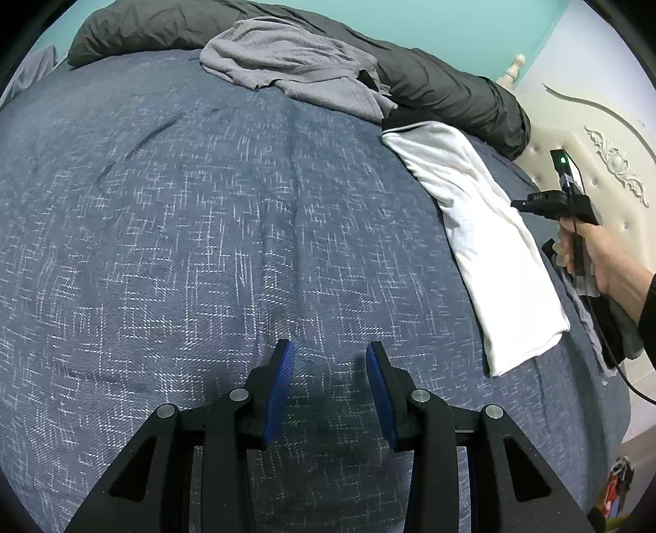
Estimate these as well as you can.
the spot at pixel column 314, row 442 depth estimate	0.11 m
Euclidean the bedspread near column 213, row 230–the white garment near column 492, row 230	0.28 m
the bedspread near column 213, row 230 depth (from camera)	0.15 m
depth at the white garment near column 492, row 230	0.24 m
camera depth of the spot at pixel column 119, row 386	0.09 m
3D distance between the spot at pixel column 242, row 300 and the spot at pixel column 240, row 156	0.14 m
measured depth of the spot at pixel column 242, row 300	0.14 m
